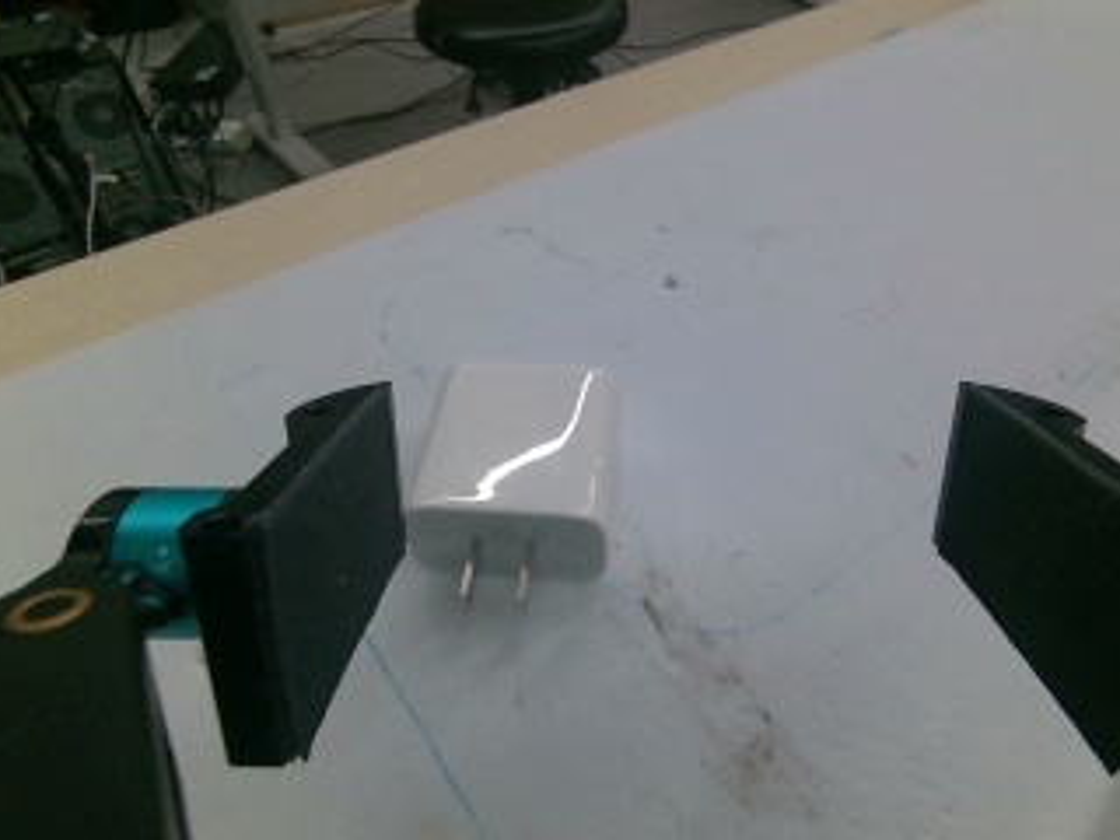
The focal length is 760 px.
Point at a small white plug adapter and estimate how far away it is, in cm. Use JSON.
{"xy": [512, 498], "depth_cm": 16.9}
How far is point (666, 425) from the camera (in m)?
0.22
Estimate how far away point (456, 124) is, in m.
1.72
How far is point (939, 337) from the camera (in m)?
0.24
